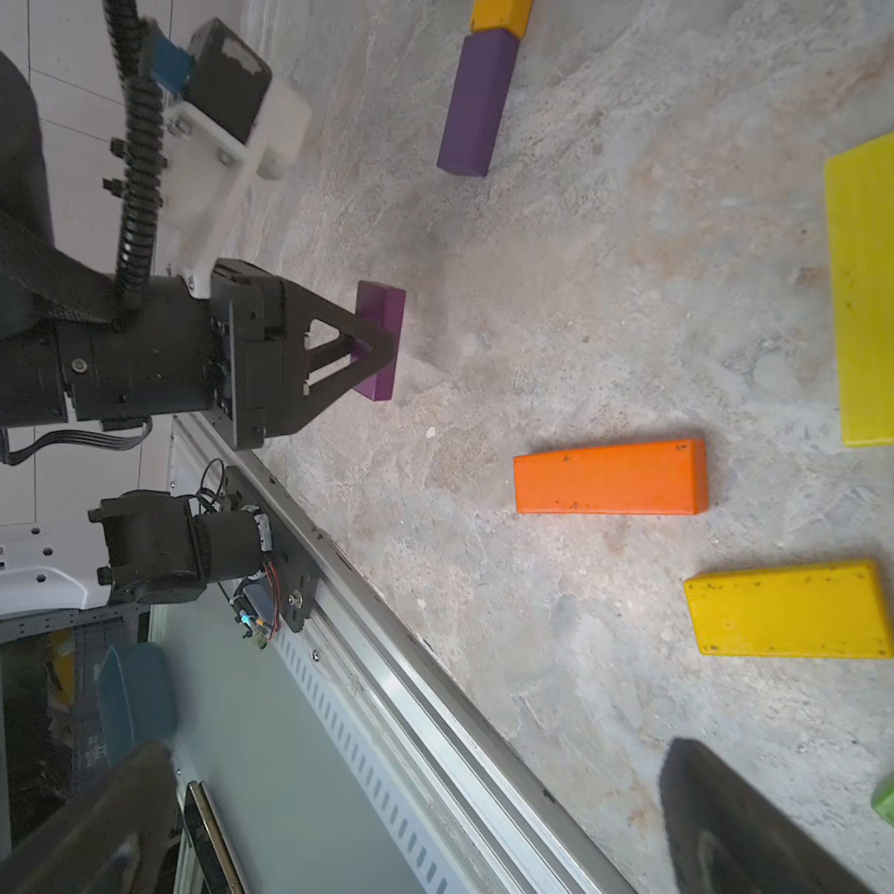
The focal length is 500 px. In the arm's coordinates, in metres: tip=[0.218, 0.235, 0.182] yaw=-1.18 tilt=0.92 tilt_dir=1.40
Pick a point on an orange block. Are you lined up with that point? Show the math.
Orange block: pixel (635, 479)
Going straight down, the gripper lands at: (714, 603)
Gap right in the image ~ -0.032 m
Gap up in the image ~ 0.046 m
Image right, in the arm's axes = (cos(yaw), sin(yaw)) = (cos(-1.18), sin(-1.18)) = (0.381, -0.925)
Image up, in the arm's axes = (-sin(yaw), cos(yaw)) = (0.925, 0.381)
Move = gap right * image right + gap up * image up = -0.032 * (0.381, -0.925) + 0.046 * (0.925, 0.381) = (0.030, 0.047) m
Target = tip + move = (0.218, 0.235) + (0.030, 0.047) = (0.248, 0.282) m
Length of the move = sqrt(0.030**2 + 0.047**2) = 0.056 m
Lined up (within 0.02 m)? 0.056 >= 0.02, so no
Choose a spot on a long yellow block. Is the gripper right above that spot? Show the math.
Long yellow block: pixel (893, 234)
Going straight down, the gripper lands at: (714, 603)
Gap right in the image ~ 0.051 m
Gap up in the image ~ 0.121 m
Image right, in the arm's axes = (cos(yaw), sin(yaw)) = (cos(-1.18), sin(-1.18)) = (0.381, -0.925)
Image up, in the arm's axes = (-sin(yaw), cos(yaw)) = (0.925, 0.381)
Move = gap right * image right + gap up * image up = 0.051 * (0.381, -0.925) + 0.121 * (0.925, 0.381) = (0.131, -0.001) m
Target = tip + move = (0.218, 0.235) + (0.131, -0.001) = (0.349, 0.234) m
Length of the move = sqrt(0.131**2 + (-0.001)**2) = 0.131 m
Lined up (within 0.02 m)? 0.131 >= 0.02, so no
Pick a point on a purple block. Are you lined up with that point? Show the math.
Purple block: pixel (491, 48)
Going straight down, the gripper lands at: (714, 603)
Gap right in the image ~ -0.108 m
Gap up in the image ~ 0.258 m
Image right, in the arm's axes = (cos(yaw), sin(yaw)) = (cos(-1.18), sin(-1.18)) = (0.381, -0.925)
Image up, in the arm's axes = (-sin(yaw), cos(yaw)) = (0.925, 0.381)
Move = gap right * image right + gap up * image up = -0.108 * (0.381, -0.925) + 0.258 * (0.925, 0.381) = (0.198, 0.198) m
Target = tip + move = (0.218, 0.235) + (0.198, 0.198) = (0.416, 0.433) m
Length of the move = sqrt(0.198**2 + 0.198**2) = 0.280 m
Lined up (within 0.02 m)? 0.280 >= 0.02, so no
